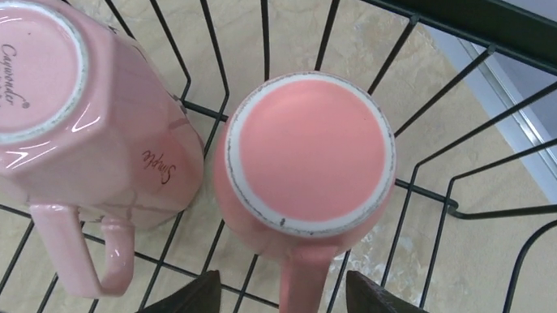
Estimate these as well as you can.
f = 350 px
The sideways direction that takes the gripper toward the dish rack at column 460, row 12 is right.
Since the dish rack at column 460, row 12 won't move, the pink mug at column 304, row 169 must go to the right in the image to meet it.
For the dish rack at column 460, row 12 versus the pink mug in the camera frame, the vertical direction is up.
